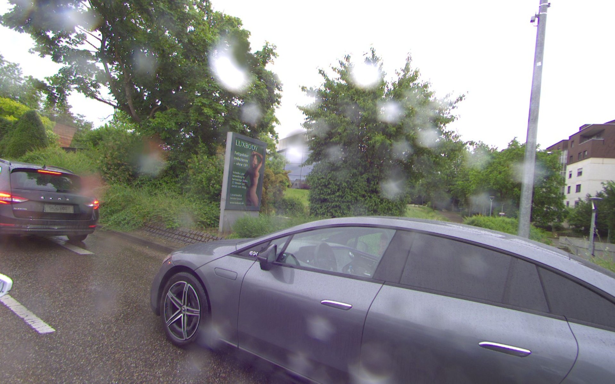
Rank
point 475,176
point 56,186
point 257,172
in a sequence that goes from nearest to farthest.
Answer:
point 56,186
point 257,172
point 475,176

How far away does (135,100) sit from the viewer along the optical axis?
1280cm

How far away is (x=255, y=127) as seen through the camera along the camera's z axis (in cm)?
1335

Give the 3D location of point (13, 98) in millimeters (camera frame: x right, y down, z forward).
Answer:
(-39099, -12976, 41802)

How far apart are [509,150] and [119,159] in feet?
138

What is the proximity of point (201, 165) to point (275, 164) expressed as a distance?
11.8m

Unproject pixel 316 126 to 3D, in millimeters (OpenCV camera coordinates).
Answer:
(177, -1619, 7172)

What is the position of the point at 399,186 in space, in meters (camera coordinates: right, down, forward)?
(2.29, -0.35, 7.95)

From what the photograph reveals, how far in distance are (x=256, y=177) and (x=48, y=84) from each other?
11592 mm

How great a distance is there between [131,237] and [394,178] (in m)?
6.74

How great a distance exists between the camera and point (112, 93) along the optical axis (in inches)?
478

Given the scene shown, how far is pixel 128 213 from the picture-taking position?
29.5 feet

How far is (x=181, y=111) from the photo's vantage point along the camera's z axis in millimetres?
11813

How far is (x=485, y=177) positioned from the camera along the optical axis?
39419 millimetres

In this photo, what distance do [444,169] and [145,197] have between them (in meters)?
8.45

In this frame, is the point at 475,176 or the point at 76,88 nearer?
the point at 76,88

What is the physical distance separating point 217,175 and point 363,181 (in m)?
4.75

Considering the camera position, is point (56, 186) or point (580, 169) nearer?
point (56, 186)

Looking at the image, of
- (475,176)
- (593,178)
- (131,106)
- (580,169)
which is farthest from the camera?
(580,169)

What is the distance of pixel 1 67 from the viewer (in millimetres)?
43486

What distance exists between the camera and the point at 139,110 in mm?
12859

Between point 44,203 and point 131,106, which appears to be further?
point 131,106

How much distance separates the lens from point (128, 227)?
8558mm
